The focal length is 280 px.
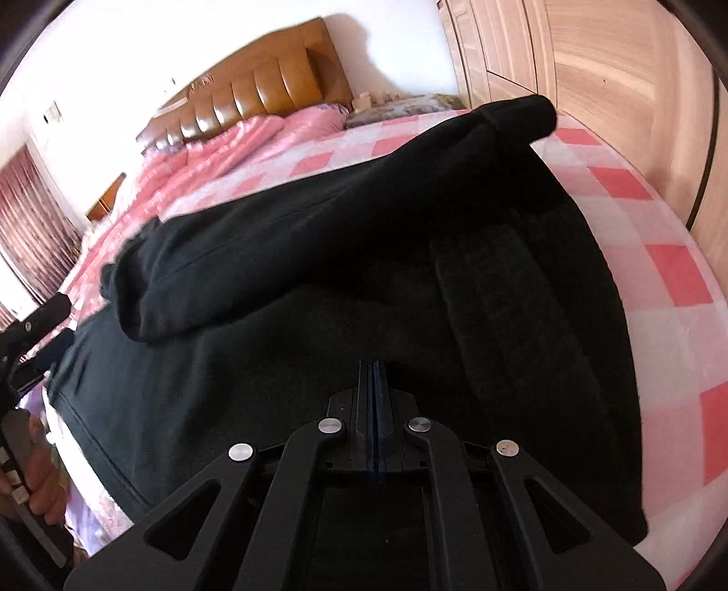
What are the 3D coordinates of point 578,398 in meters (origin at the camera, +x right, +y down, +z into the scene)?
(0.095, 0.043, 0.092)

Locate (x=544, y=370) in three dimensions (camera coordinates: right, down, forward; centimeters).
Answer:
(8.2, 3.2, 10.7)

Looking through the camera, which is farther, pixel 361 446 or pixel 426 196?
pixel 426 196

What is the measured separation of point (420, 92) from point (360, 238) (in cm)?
163.5

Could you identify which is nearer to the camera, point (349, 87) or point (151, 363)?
point (151, 363)

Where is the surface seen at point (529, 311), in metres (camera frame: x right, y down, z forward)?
(0.082, 0.005, 0.123)

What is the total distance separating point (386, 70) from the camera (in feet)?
3.839

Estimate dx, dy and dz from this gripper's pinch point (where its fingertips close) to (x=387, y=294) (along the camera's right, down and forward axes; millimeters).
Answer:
(11, -41, 27)

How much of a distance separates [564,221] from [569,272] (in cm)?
3.8

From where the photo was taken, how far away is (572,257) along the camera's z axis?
0.129 meters

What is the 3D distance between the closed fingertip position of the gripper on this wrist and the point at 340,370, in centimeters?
1.8

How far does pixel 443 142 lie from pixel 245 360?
173 millimetres

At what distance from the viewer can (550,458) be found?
0.275 feet

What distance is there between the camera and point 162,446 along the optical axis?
143 millimetres

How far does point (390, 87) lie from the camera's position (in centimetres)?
125.4

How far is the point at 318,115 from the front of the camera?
1.066 meters

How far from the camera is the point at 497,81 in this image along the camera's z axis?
55.6 cm

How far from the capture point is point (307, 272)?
16.3 cm

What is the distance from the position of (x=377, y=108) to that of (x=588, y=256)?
57.71 inches

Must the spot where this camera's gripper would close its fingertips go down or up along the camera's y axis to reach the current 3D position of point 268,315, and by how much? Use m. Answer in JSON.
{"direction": "up", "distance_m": 0.028}

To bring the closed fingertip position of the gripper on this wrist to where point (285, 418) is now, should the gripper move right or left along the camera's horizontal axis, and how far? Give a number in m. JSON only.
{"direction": "left", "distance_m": 0.044}

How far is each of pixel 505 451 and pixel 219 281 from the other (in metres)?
0.189

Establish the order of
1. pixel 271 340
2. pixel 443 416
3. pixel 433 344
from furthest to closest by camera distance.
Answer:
pixel 271 340 → pixel 433 344 → pixel 443 416

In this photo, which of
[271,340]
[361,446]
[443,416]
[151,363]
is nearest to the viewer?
[361,446]

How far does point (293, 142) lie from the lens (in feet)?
2.887

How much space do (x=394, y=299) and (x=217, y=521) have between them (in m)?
0.133
